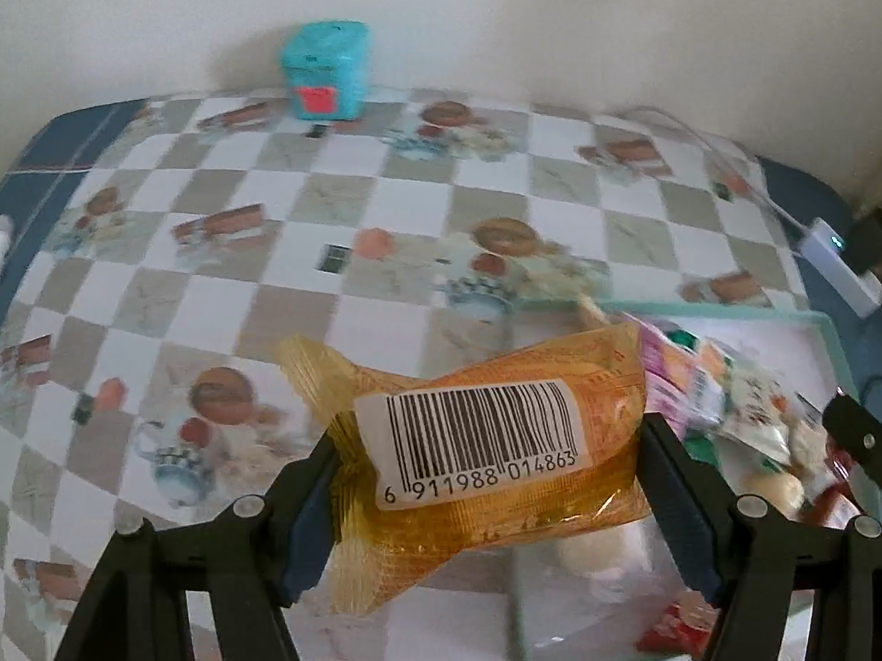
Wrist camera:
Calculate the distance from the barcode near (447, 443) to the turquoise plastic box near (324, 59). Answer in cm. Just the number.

38.2

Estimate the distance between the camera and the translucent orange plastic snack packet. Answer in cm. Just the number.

9.2

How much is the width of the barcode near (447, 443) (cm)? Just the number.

2.3

